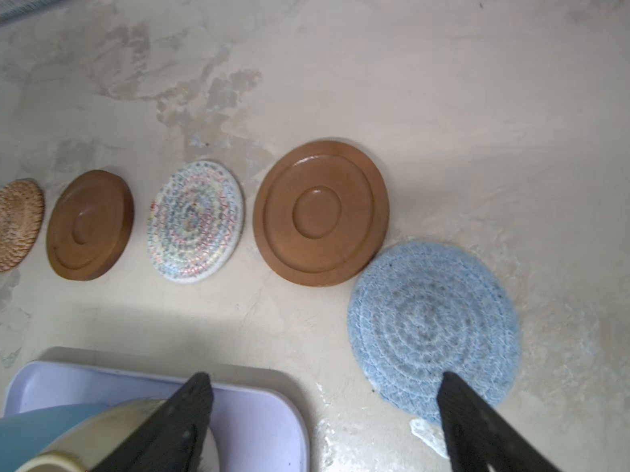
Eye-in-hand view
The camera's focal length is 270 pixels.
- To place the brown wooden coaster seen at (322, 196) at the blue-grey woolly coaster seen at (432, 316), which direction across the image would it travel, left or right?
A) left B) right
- B
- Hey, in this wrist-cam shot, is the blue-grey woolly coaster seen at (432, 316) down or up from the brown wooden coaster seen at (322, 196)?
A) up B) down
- B
